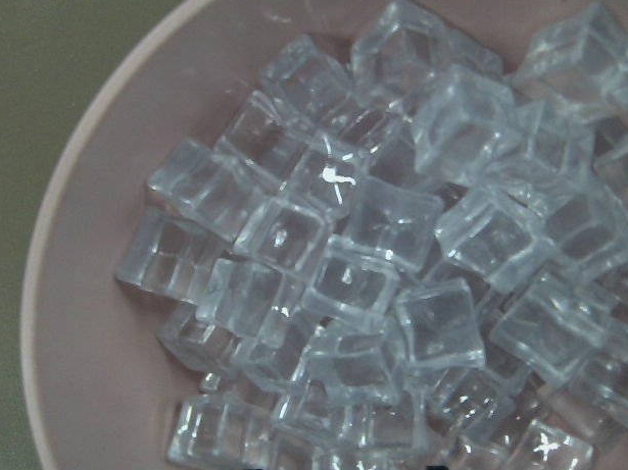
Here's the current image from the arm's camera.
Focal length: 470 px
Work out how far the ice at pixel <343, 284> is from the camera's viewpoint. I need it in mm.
Approximately 145 mm.
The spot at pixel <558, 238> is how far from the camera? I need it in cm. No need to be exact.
I'd estimate 14 cm.
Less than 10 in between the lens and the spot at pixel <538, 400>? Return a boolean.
true
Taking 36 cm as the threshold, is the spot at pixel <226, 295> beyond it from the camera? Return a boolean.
false
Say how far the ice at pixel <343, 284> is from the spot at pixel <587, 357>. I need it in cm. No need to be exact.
Around 8 cm, point to point.
